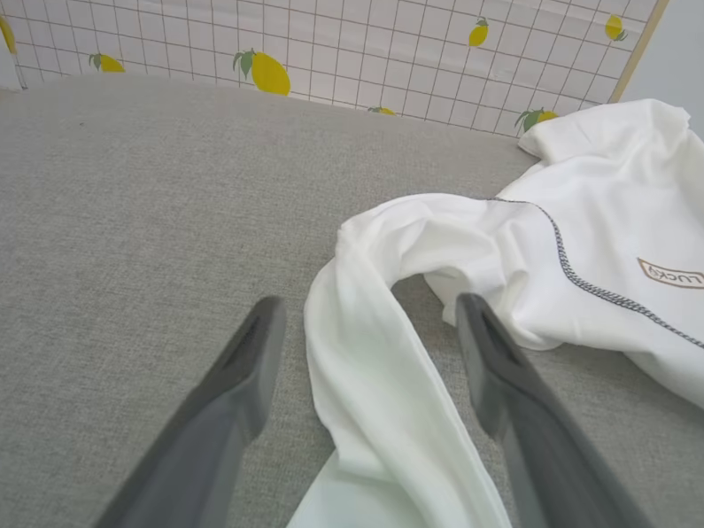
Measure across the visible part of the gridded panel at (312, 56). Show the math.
True size ≈ 123.0 cm
Edge pixels: (17, 56), (641, 56)
Apparent size = 641 - 17 = 624 px
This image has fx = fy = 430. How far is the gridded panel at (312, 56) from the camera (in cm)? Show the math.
Distance from the camera = focal length * true size / apparent size = 430 * 123.0 / 624 = 84.8 cm
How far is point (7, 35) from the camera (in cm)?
84.7
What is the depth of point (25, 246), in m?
0.20
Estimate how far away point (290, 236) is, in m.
0.23
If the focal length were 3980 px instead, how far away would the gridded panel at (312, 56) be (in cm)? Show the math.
Distance from the camera = focal length * true size / apparent size = 3980 * 123.0 / 624 = 784.5 cm
